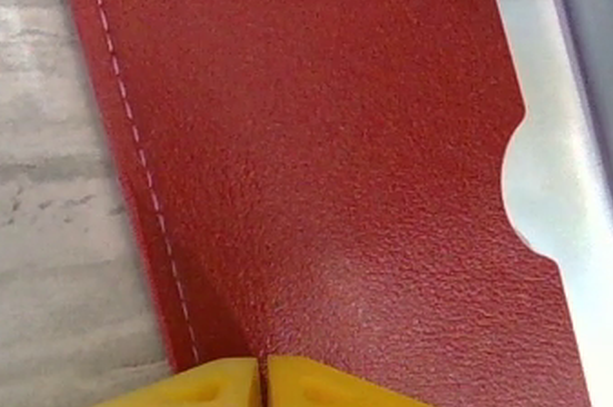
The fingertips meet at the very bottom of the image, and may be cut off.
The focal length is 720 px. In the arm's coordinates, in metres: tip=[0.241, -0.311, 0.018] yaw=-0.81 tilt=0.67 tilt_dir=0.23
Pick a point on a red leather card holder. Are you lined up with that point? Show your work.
Red leather card holder: at (293, 37)
Where the gripper would land if lowered straight down: (252, 393)
Offset right in the picture ≈ 0.006 m
Offset up in the picture ≈ 0.048 m
Picture right, in the arm's axes = (cos(yaw), sin(yaw)) = (cos(-0.81), sin(-0.81)) = (0.689, -0.724)
Picture up, in the arm's axes = (-sin(yaw), cos(yaw)) = (0.724, 0.689)
Move = offset right · picture right + offset up · picture up = 0.006 · (0.689, -0.724) + 0.048 · (0.724, 0.689) = (0.039, 0.029) m
New position = tip + move = (0.241, -0.311) + (0.039, 0.029) = (0.280, -0.282) m
Distance to move = √(0.039² + 0.029²) = 0.049 m
Lined up (within 0.02 m)? 0.049 ≥ 0.02, so no
